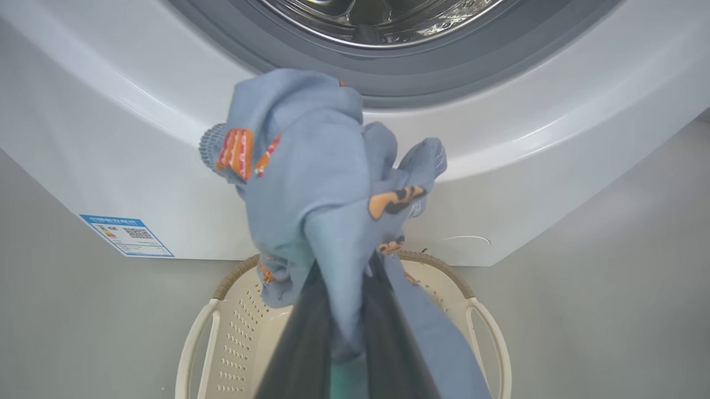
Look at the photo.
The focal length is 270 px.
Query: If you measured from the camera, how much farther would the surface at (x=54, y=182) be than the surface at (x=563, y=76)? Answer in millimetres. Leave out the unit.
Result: 41
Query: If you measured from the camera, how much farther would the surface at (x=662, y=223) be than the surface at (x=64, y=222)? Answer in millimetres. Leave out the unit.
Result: 245
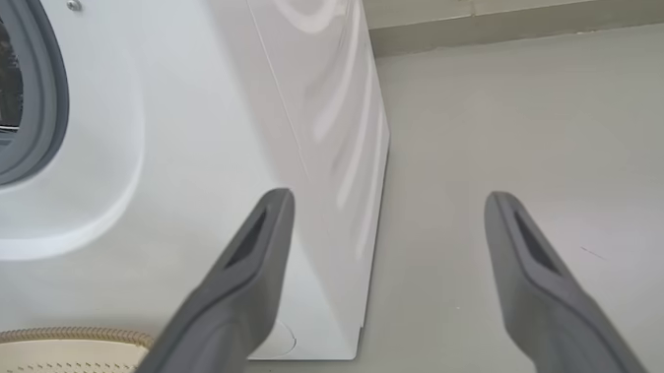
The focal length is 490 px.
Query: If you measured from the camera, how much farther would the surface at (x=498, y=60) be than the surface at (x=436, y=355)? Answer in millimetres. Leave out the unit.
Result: 411
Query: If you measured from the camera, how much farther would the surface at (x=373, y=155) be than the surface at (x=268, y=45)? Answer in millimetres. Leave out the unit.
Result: 353
